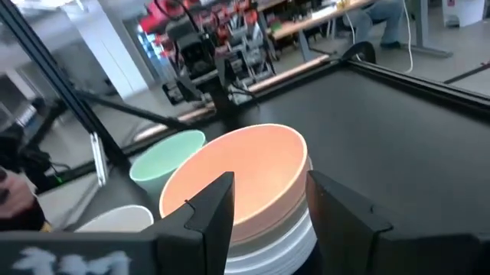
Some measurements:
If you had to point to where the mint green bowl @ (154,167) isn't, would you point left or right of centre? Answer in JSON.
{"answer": "right"}
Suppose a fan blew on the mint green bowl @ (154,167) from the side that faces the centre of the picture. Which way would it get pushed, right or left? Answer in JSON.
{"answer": "left"}
